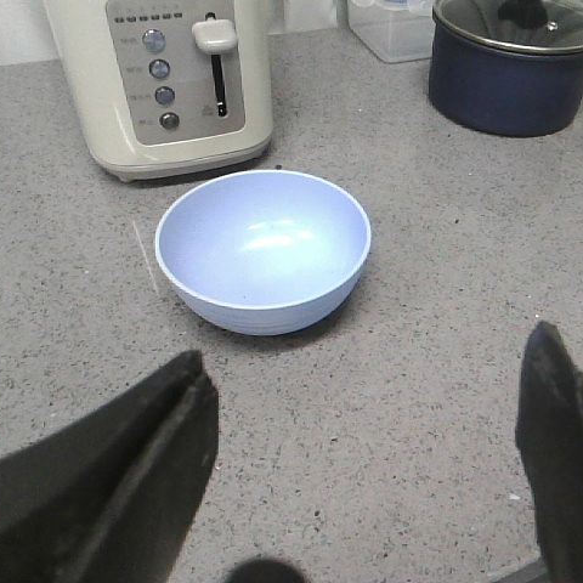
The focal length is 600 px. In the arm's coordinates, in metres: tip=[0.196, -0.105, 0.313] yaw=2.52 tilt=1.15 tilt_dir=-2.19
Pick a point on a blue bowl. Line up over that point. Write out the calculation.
Blue bowl: pixel (262, 249)
Spot straight below the gripper: below the picture
Gap right in the picture ~ -0.077 m
Gap up in the picture ~ 0.254 m
Picture right, in the arm's axes = (cos(yaw), sin(yaw)) = (cos(2.52), sin(2.52)) = (-0.813, 0.582)
Picture up, in the arm's axes = (-sin(yaw), cos(yaw)) = (-0.582, -0.813)
Move = gap right * picture right + gap up * picture up = -0.077 * (-0.813, 0.582) + 0.254 * (-0.582, -0.813) = (-0.085, -0.251) m
New position = tip + move = (0.196, -0.105) + (-0.085, -0.251) = (0.111, -0.356) m
Length of the move = sqrt((-0.085)**2 + (-0.251)**2) = 0.265 m
Lined up before moving (within 0.02 m)? 0.265 >= 0.02, so no
